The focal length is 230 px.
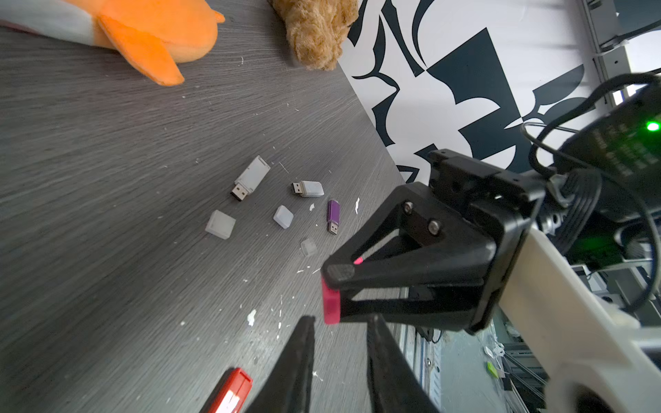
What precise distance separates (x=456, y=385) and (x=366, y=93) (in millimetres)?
644

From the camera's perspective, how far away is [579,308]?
0.296ft

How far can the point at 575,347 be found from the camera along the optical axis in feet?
0.29

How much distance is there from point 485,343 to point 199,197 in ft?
2.71

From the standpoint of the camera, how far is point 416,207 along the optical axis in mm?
134

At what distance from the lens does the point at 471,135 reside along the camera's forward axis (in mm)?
596

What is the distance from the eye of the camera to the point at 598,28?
0.43 meters

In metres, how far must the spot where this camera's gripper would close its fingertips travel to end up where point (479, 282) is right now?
0.08

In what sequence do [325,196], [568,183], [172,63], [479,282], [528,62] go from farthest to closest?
[528,62] → [325,196] → [172,63] → [568,183] → [479,282]

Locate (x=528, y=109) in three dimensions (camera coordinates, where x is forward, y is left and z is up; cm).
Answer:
(53.1, -44.0, 19.2)

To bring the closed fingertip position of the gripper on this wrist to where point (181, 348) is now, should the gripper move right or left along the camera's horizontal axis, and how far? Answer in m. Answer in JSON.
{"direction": "left", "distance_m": 0.098}

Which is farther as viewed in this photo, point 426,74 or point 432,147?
point 432,147

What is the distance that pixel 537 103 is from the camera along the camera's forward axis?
519 millimetres

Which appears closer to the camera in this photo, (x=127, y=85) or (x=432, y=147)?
(x=127, y=85)

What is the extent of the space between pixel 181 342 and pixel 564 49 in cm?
74.1

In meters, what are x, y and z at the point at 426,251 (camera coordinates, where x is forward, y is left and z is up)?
(0.110, -0.042, -0.023)

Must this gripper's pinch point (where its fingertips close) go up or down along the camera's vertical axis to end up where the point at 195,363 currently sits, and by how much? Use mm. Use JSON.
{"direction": "down", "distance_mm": 49}

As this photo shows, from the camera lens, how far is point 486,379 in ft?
1.88

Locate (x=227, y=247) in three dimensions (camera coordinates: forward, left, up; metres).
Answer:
(0.191, 0.091, -0.038)

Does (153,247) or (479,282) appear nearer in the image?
(479,282)

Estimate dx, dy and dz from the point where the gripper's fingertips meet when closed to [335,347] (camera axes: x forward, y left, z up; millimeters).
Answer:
(147, 2, -96)

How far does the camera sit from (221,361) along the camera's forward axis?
0.524 ft

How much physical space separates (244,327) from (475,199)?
18.1 centimetres

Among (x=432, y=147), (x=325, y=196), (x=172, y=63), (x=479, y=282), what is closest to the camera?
(x=479, y=282)

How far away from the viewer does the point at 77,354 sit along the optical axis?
0.11 meters

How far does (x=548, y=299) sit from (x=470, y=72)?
1.885 feet

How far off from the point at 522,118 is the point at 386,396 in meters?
0.68
